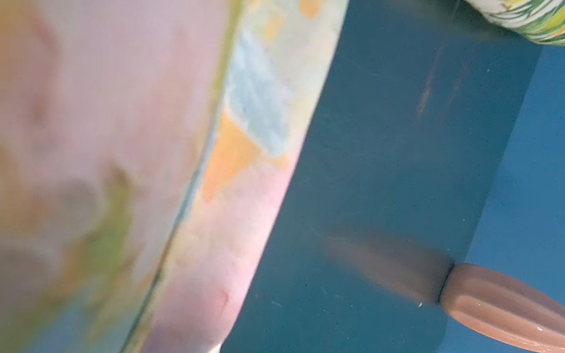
the surface at (301, 52) to the surface at (554, 8) dist: 16 centimetres
more distant of the surface at (301, 52) / the surface at (282, 347): The surface at (282, 347)
depth difference (the surface at (489, 330) farther than the surface at (446, 148)): 16 centimetres
deeper of the surface at (213, 290) and the surface at (294, 263): The surface at (294, 263)
distance from the surface at (489, 330) to the surface at (213, 290): 40 centimetres
camera-to-surface at (554, 8) distance: 21 centimetres
